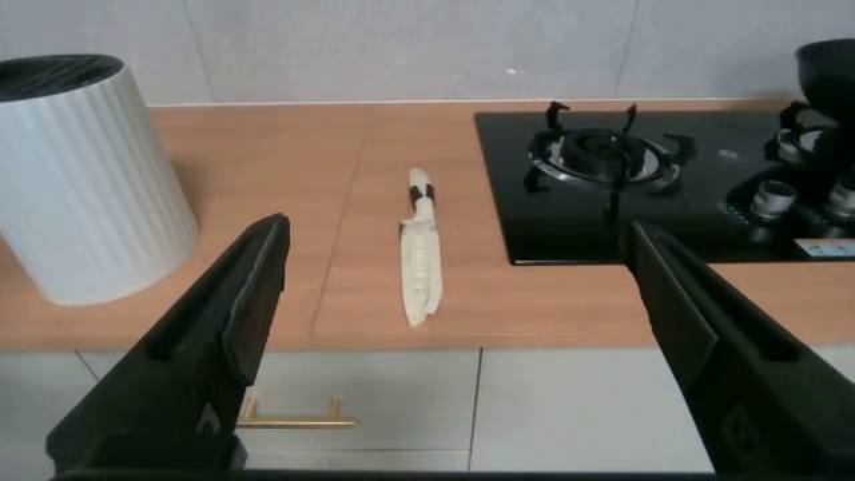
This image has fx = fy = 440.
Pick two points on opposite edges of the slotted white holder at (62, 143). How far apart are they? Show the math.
Physical span ≈ 23.7 cm
Opposite edges: (26, 58), (128, 295)
Apparent span = √((128 − 26)² + (295 − 58)²) = 258 px
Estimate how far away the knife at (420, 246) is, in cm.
49.5
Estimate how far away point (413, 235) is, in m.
0.507
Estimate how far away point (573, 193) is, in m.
0.605
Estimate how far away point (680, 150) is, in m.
0.707
